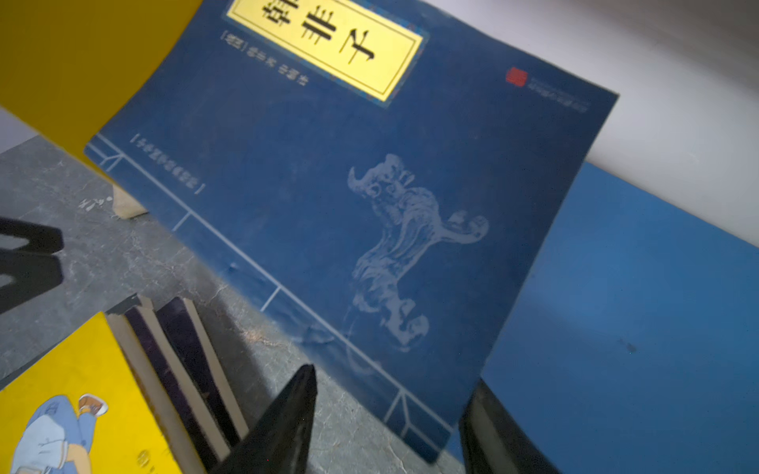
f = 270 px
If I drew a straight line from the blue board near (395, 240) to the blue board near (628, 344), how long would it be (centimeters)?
Around 15.5 cm
